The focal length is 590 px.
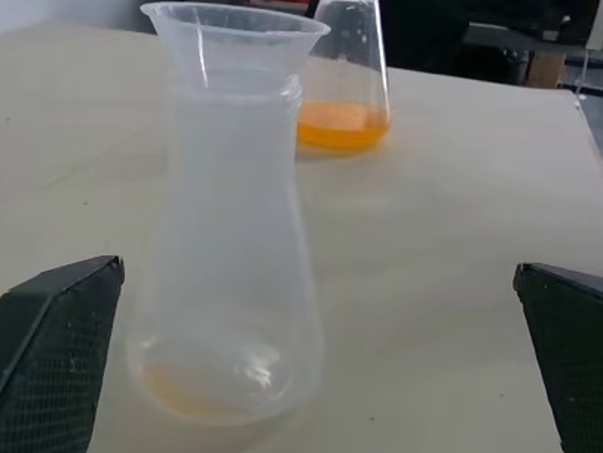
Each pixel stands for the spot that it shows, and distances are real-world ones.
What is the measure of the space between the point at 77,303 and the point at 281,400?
18.0cm

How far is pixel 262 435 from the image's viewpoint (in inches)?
9.16

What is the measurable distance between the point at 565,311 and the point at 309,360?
184 millimetres

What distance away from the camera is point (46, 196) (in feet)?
1.339

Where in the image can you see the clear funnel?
[235, 40]

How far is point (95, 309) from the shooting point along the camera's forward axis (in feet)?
0.285

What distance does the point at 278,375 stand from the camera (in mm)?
246

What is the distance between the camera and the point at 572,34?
375 mm

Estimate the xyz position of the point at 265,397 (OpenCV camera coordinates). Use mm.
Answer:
(-15, 71, 242)

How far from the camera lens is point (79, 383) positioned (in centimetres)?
7.8

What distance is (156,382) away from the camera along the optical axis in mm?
243

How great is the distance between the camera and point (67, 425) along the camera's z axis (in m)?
0.073

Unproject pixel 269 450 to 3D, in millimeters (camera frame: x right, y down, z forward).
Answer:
(-13, 88, 227)
